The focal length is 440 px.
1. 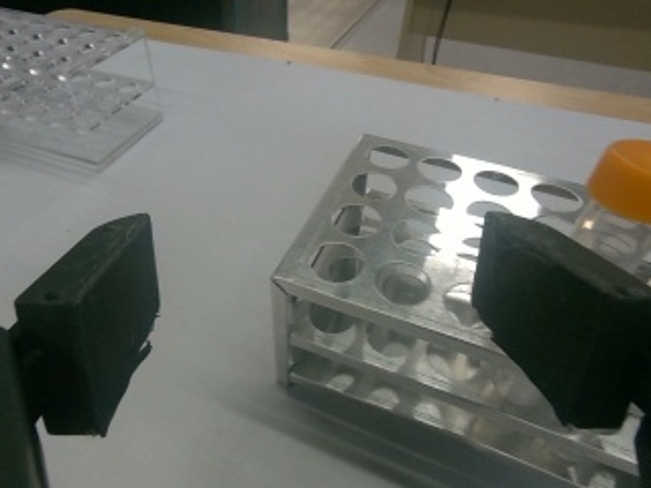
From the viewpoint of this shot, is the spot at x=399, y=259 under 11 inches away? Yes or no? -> yes
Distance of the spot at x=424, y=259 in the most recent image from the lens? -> 6.2 inches
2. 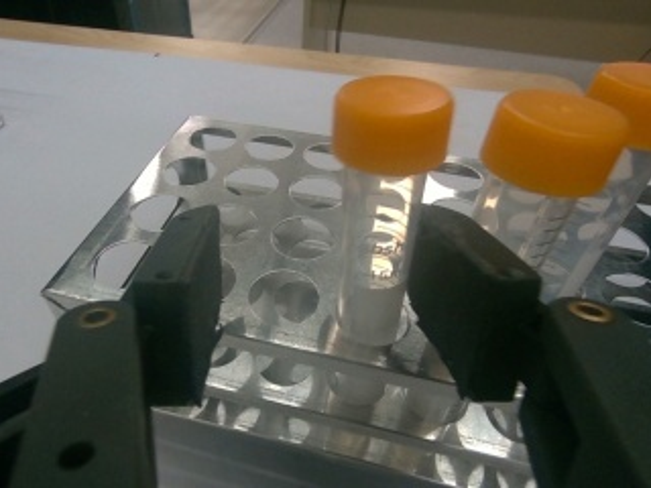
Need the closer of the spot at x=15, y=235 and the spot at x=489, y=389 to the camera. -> the spot at x=489, y=389
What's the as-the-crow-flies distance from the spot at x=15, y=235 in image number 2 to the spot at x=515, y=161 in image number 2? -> 9.8 inches
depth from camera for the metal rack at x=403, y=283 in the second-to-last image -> 6.0 inches
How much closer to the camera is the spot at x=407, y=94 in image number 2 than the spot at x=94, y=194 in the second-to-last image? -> 8.4 inches
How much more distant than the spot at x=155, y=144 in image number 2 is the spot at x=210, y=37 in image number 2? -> 76.4 inches
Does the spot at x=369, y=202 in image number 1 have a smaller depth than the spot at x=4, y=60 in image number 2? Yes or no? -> yes
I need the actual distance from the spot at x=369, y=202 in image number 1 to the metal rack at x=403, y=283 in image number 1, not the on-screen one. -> 1.6 inches
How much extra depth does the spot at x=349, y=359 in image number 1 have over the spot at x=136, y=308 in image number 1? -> 3.1 inches
